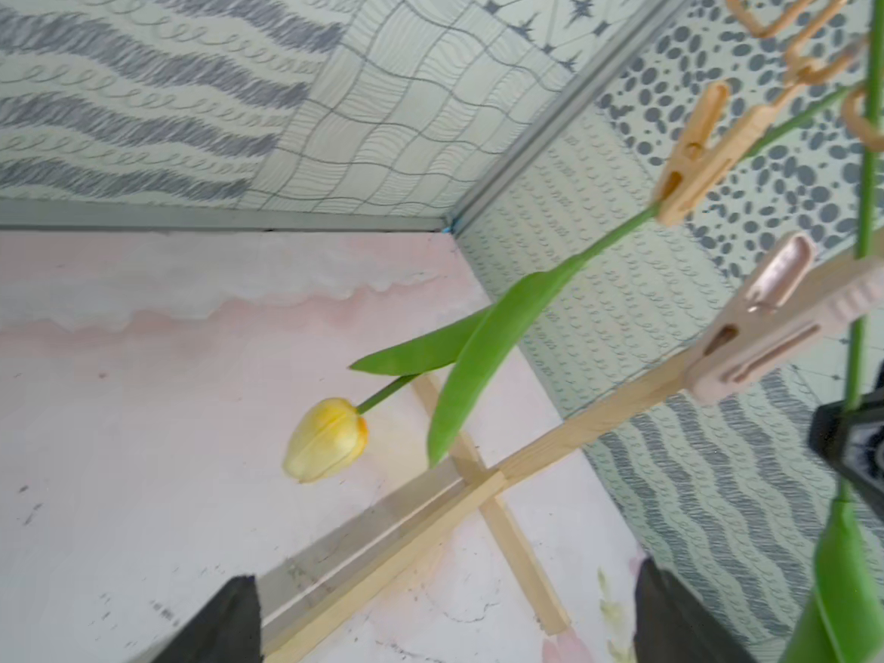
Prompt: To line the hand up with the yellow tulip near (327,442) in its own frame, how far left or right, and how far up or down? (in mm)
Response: left 62, down 80

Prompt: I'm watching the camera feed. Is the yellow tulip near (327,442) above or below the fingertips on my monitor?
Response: above

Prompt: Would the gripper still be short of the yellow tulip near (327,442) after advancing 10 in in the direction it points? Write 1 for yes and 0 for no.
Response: 0

